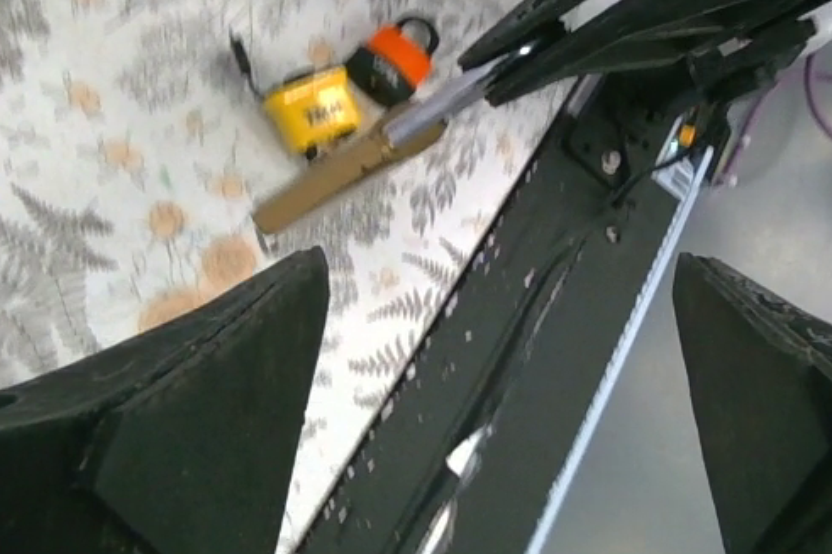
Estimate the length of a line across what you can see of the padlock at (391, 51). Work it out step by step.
True span ≈ 4.2 cm
Edges: (374, 34), (422, 82)
Span in pixels = √((422 - 374)² + (82 - 34)²) = 68 px
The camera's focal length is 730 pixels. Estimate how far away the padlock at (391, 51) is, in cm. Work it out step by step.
Distance = focal length · true span / span in pixels = 730 · 4.2 / 68 = 45.1 cm
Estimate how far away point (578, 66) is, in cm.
20.7
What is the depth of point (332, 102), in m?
0.422
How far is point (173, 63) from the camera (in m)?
0.410
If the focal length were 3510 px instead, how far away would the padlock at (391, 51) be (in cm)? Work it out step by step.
Distance = focal length · true span / span in pixels = 3510 · 4.2 / 68 = 216.8 cm
